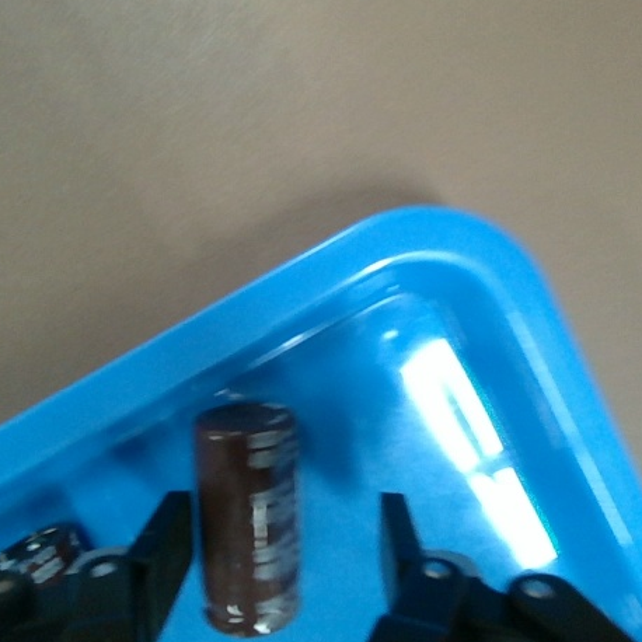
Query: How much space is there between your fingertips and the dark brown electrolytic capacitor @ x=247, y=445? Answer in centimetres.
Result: 4.4 cm
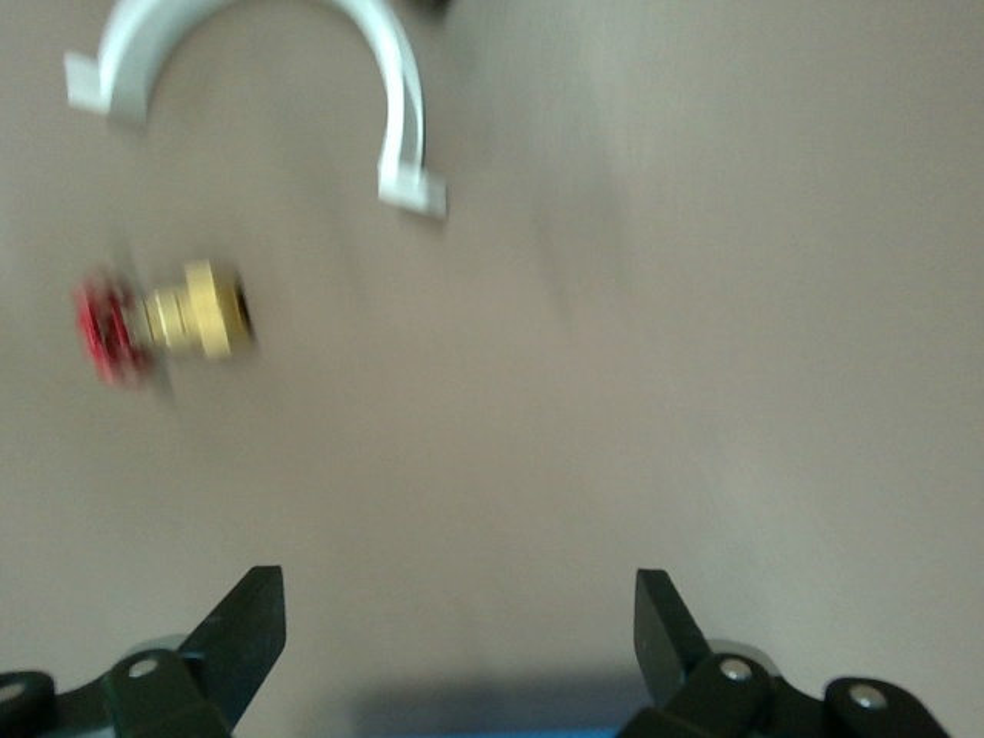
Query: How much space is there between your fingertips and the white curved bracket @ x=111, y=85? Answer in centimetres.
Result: 29.7 cm
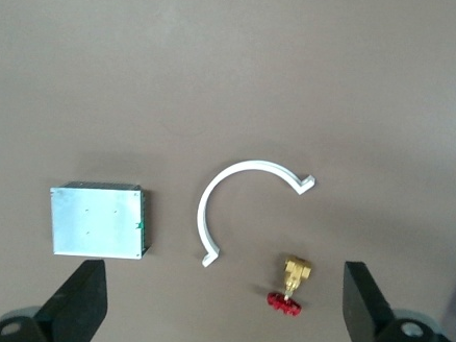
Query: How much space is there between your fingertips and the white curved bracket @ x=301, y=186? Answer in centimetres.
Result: 40.1 cm
